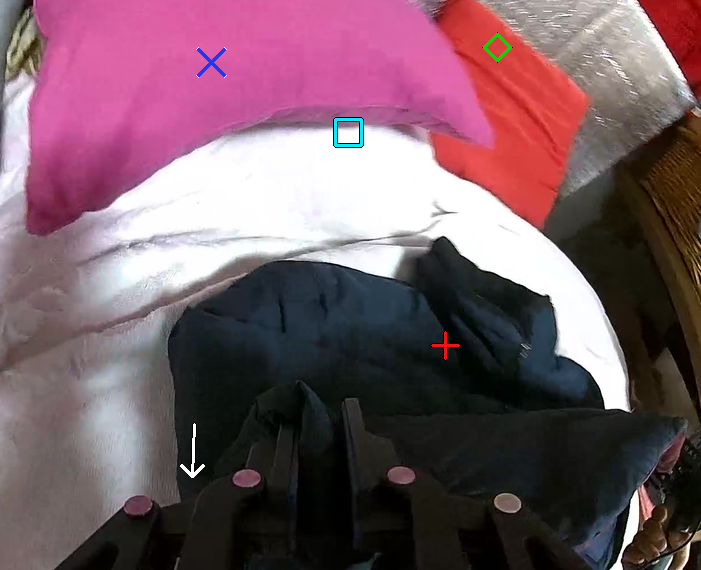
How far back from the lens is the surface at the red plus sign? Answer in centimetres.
approximately 23.9 centimetres
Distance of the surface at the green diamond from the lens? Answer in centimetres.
approximately 48.0 centimetres
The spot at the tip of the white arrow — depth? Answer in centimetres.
approximately 11.6 centimetres
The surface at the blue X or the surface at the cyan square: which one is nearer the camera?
the surface at the blue X
